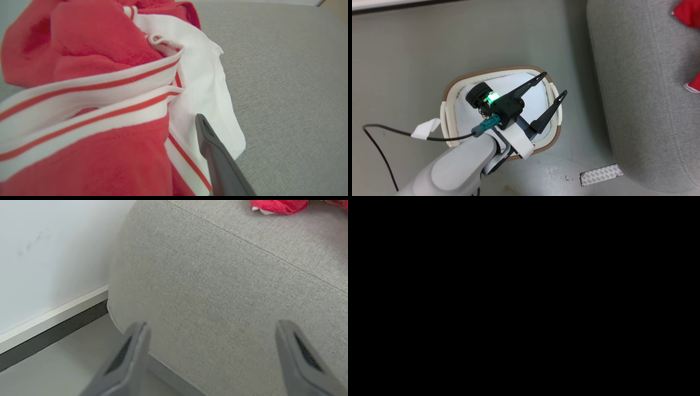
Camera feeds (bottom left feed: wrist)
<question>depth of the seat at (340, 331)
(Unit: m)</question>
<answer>0.294 m</answer>
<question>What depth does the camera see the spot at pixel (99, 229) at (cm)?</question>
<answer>56.3 cm</answer>
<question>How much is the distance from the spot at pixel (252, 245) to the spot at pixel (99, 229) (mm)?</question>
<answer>314 mm</answer>
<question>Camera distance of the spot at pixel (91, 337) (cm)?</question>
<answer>63.0 cm</answer>
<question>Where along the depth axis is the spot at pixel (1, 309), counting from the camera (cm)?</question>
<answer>48.6 cm</answer>
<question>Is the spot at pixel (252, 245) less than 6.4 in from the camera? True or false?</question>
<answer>False</answer>
